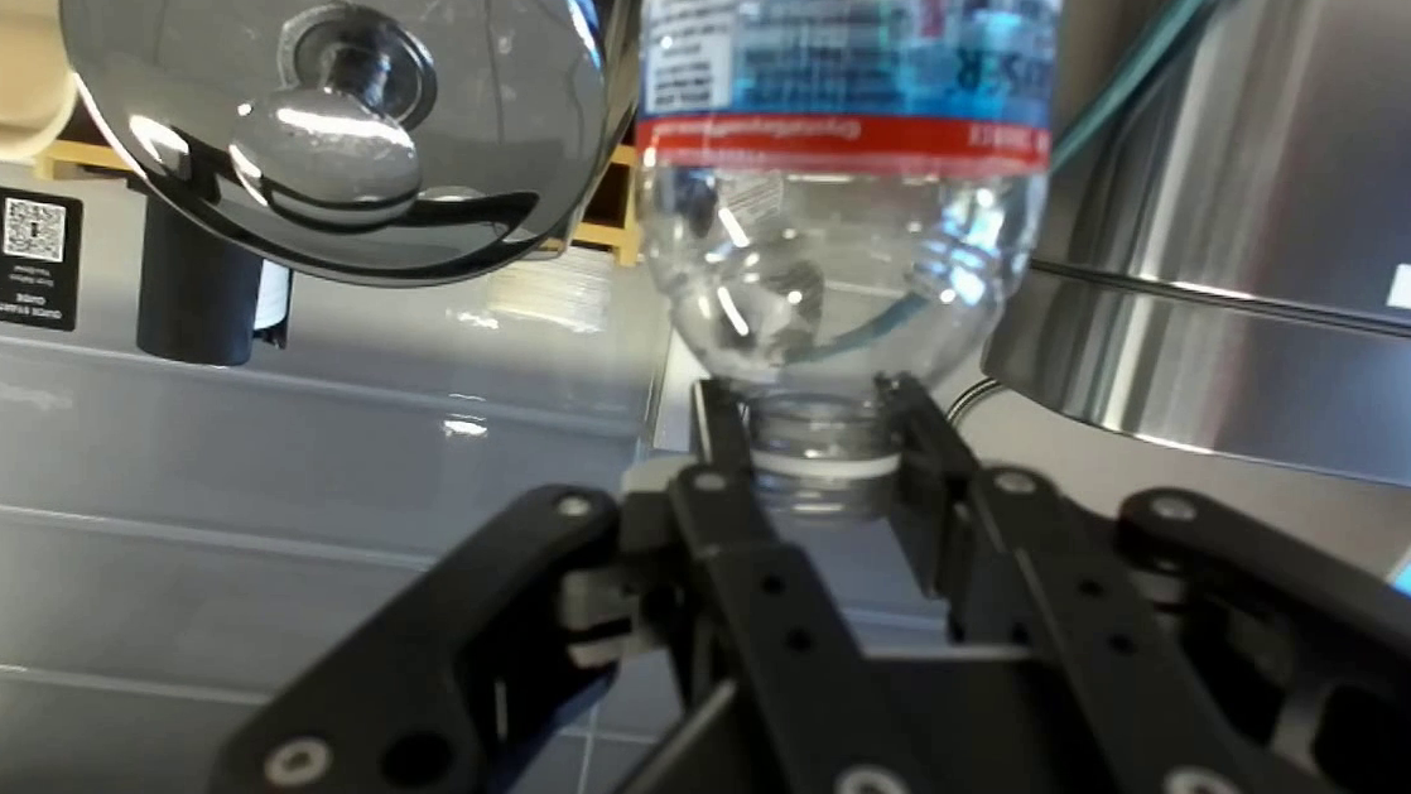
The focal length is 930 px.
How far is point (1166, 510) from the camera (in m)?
0.12
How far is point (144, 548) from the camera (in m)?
0.55
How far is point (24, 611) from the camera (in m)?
0.55
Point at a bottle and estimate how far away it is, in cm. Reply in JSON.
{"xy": [850, 22], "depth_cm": 12.8}
